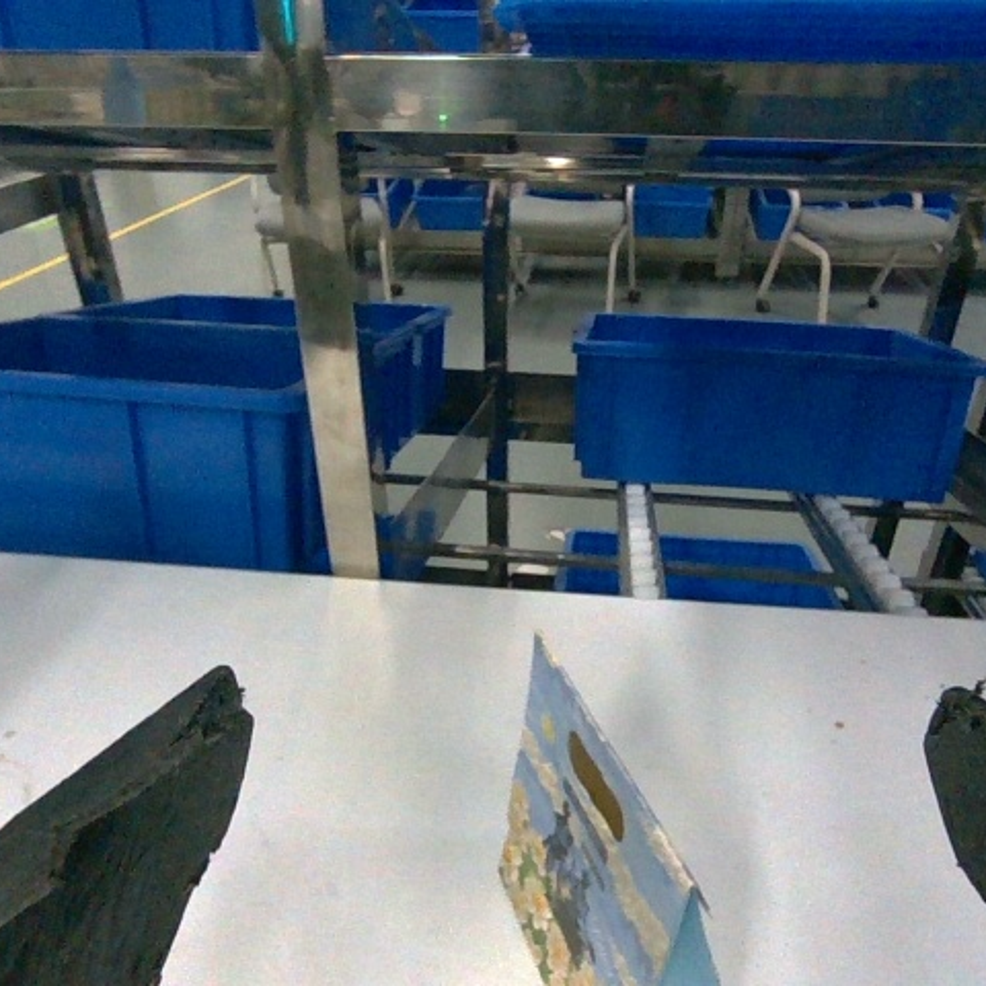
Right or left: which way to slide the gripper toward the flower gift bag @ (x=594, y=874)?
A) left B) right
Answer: B)
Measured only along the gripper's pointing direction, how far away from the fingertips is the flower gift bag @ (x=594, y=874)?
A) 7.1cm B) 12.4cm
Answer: B)
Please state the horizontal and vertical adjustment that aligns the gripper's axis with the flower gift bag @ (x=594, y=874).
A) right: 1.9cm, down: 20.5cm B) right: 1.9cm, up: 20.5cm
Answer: A)
